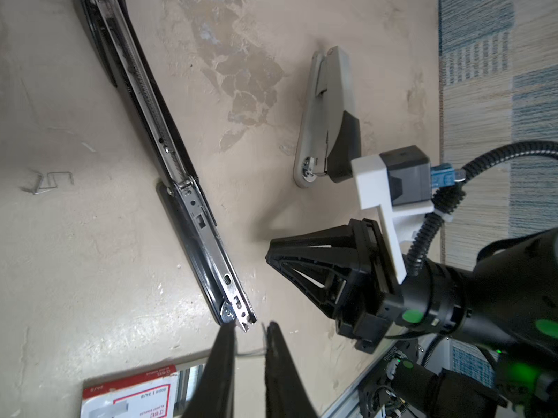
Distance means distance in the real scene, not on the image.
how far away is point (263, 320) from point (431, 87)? 54.6 centimeters
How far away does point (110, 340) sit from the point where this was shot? 17.1 centimeters
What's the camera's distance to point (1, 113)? 12.1 centimeters
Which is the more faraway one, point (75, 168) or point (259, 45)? Point (259, 45)
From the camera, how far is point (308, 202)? 30.5 centimeters
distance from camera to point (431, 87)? 52.2 centimeters
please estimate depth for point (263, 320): 27.1 centimeters
